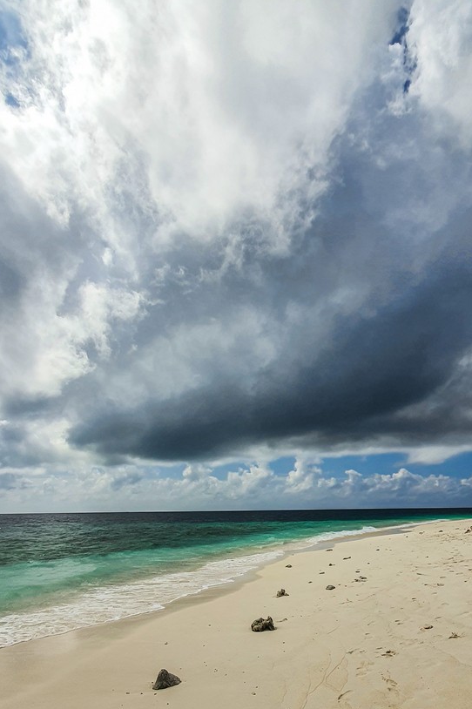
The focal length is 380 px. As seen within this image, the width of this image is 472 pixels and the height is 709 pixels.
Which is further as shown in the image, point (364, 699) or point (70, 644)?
point (70, 644)

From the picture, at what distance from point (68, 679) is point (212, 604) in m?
6.62

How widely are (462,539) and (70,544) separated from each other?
40273mm

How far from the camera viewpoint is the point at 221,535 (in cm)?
5176

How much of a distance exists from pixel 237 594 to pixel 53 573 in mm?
14572

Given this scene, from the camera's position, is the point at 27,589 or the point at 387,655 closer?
the point at 387,655

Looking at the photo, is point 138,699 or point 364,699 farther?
point 138,699

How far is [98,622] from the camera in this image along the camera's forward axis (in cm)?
1177

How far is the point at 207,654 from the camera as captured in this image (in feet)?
26.5

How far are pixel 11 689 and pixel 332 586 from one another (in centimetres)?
1004

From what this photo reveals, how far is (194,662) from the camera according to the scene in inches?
304

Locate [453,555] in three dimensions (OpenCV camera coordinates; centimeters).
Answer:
(933, 889, 1530)

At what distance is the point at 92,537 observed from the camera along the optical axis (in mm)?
50633

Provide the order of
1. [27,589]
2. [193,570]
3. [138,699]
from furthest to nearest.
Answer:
[193,570] > [27,589] > [138,699]

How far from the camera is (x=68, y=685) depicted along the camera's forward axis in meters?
7.20

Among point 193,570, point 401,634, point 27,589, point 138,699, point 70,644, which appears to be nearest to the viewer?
point 138,699

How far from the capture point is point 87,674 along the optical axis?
25.2ft

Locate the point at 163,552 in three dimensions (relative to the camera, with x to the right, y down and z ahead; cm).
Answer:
(-646, 1826, 3215)

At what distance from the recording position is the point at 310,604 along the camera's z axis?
11.2 metres

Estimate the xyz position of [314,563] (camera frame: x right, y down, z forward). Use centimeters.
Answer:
(454, 1241, 2055)

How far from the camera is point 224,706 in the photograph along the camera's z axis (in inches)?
222

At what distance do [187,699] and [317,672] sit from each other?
2361 mm

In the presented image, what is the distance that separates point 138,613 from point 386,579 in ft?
29.2
